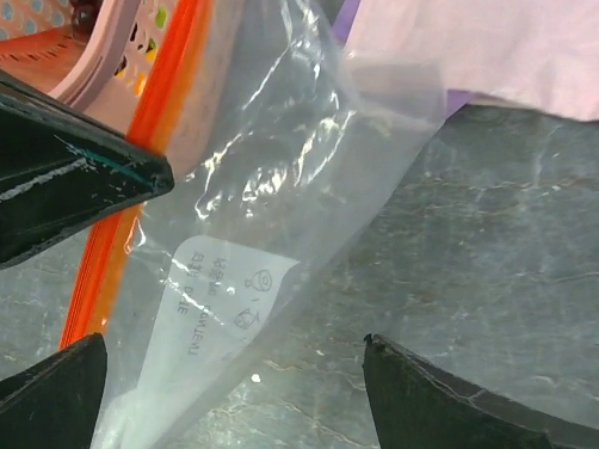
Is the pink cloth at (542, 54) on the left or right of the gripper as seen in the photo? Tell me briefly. The pink cloth is positioned to the gripper's right.
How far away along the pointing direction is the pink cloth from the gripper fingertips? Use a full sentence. The pink cloth lies ahead of the gripper tips, along the gripper axis, by 8.9in.
